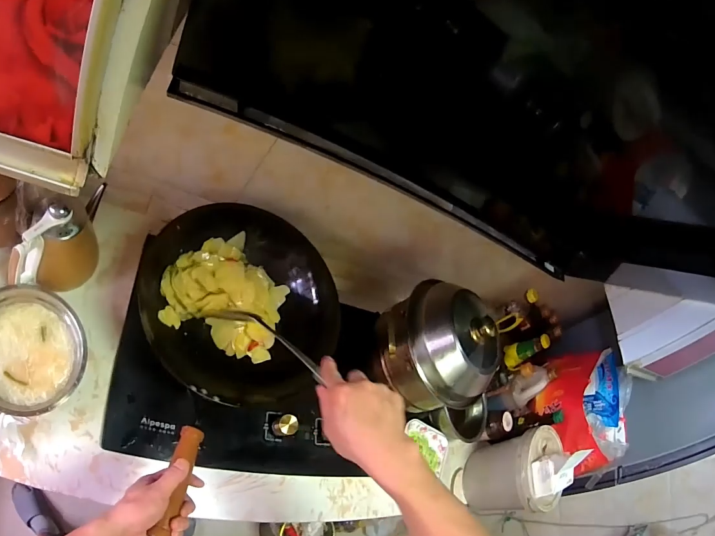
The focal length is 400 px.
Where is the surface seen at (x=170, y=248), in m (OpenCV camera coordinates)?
(-0.293, -0.030, 0.573)

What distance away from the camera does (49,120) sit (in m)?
0.138

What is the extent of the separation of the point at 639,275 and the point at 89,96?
81.7 cm

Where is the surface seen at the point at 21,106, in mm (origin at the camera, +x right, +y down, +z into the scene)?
(-155, -80, 126)

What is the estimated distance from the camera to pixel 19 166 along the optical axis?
16.1 centimetres

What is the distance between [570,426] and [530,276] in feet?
1.290

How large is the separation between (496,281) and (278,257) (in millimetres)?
603

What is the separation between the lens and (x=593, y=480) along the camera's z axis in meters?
0.731

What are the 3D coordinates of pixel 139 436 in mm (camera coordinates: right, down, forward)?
(-323, 267, 505)

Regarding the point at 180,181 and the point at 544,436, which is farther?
the point at 544,436

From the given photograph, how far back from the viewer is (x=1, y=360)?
1.314 feet

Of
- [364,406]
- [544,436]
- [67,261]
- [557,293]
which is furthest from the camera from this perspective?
[557,293]

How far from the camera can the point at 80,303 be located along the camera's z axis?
0.552m

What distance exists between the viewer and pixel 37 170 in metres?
0.166

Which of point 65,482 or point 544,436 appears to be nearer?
point 65,482

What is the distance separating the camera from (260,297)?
65.5cm

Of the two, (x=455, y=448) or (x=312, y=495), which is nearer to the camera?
(x=312, y=495)

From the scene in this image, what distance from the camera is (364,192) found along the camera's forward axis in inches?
28.31

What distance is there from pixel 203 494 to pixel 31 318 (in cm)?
41.0

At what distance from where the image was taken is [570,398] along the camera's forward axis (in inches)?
31.27

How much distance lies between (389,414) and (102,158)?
0.344 m

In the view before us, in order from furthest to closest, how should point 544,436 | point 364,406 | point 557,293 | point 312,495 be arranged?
point 557,293
point 544,436
point 312,495
point 364,406

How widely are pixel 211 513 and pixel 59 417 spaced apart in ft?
0.963
